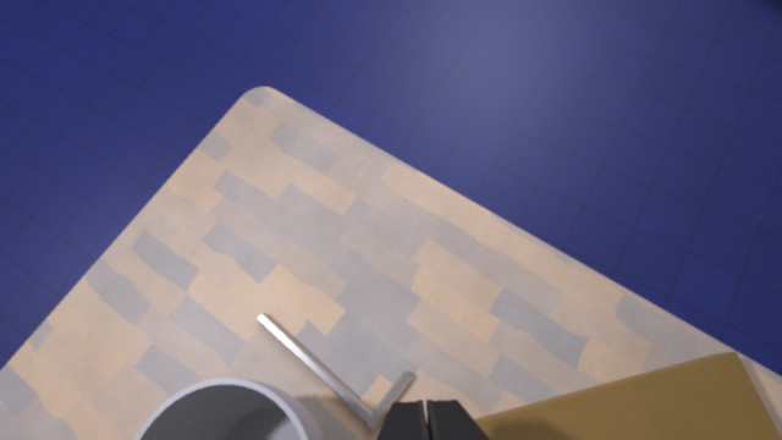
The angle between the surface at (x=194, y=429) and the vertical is 14°.
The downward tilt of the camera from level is 69°.
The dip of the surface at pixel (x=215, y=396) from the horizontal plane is 82°.
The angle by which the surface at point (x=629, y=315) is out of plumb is 90°.
